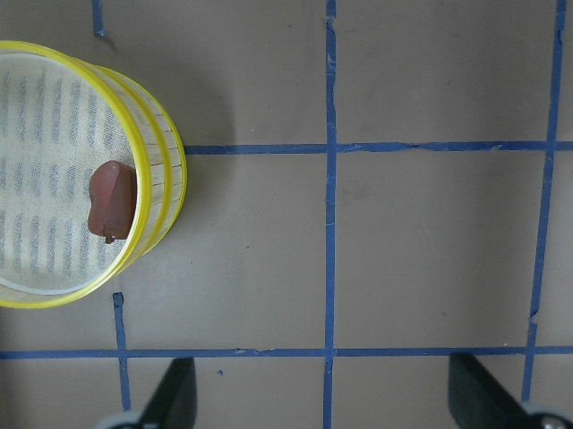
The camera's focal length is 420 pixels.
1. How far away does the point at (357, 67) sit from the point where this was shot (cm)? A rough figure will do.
43
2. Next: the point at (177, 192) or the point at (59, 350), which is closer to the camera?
point at (177, 192)
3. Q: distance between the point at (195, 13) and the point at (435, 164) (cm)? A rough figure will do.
30
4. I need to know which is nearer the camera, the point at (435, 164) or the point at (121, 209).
point at (121, 209)
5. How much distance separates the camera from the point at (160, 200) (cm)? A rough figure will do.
38
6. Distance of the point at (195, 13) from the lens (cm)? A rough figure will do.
43
